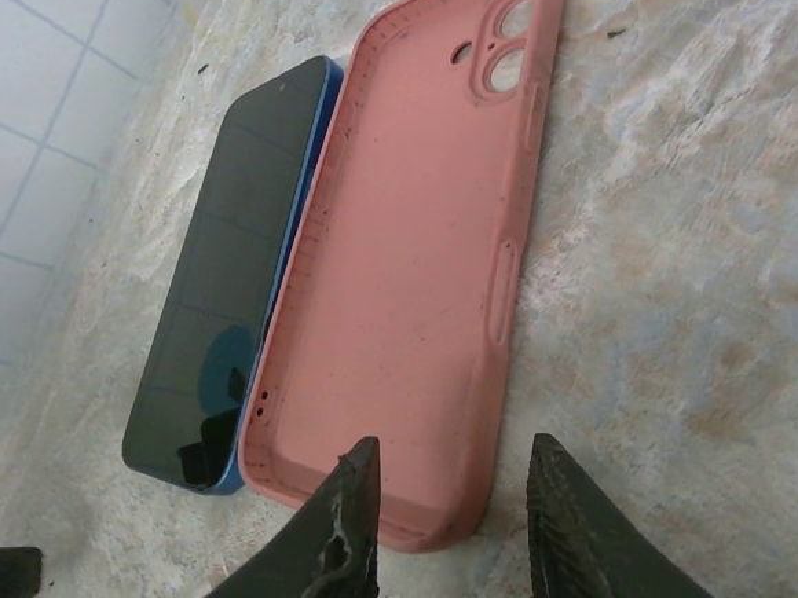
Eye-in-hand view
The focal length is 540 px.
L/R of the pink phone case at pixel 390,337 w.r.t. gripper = left
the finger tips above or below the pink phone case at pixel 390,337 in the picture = below
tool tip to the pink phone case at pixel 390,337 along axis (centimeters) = 4.2
